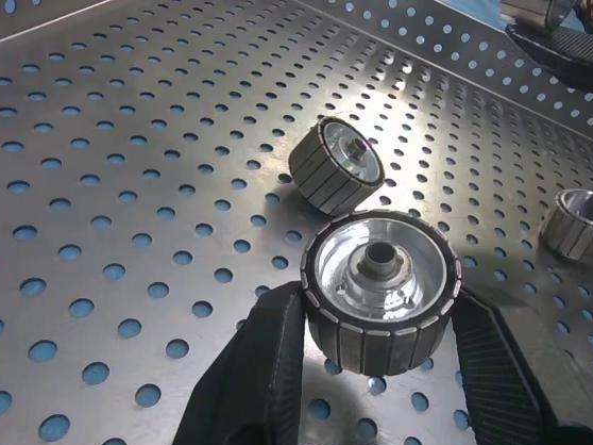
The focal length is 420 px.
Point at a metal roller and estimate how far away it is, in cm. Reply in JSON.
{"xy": [379, 272], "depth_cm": 9.4}
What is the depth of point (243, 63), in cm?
23.7
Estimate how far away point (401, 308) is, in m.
0.094
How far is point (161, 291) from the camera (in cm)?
13.1
